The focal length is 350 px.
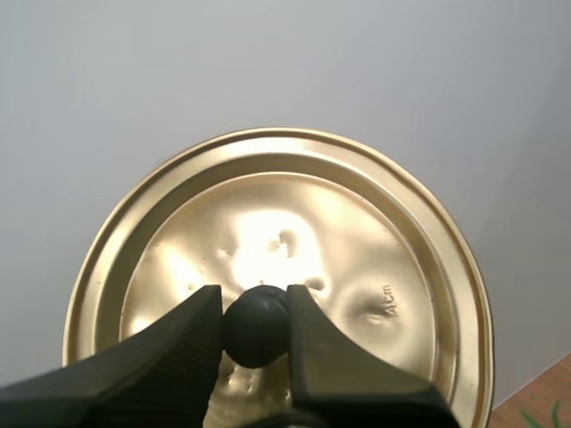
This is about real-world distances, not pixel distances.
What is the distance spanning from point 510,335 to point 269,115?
0.461m

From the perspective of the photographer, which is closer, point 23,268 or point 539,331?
point 23,268

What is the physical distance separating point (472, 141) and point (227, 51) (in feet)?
1.053

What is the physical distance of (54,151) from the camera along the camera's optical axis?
38.9cm

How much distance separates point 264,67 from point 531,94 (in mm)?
339

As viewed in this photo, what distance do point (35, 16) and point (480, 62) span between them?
0.512m

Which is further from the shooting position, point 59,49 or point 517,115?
point 517,115

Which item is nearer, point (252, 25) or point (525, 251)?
point (252, 25)

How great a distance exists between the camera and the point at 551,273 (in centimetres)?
48.5

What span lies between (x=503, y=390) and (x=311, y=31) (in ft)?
1.923

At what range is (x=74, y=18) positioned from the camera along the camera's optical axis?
1.228 ft

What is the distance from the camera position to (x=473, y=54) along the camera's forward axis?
0.425m

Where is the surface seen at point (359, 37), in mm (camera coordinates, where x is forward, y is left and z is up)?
(411, -83, 204)

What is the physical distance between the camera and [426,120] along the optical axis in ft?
1.417

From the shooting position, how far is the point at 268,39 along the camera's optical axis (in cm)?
40.0

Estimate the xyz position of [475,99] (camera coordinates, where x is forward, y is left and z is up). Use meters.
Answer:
(0.432, -0.232, 0.137)

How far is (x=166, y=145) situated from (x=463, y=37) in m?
0.382

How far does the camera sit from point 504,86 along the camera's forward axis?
0.433 m

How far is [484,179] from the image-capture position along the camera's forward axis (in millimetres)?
446

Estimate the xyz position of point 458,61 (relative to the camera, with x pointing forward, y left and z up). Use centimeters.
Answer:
(42.4, -20.7, 18.2)

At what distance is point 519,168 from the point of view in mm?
446
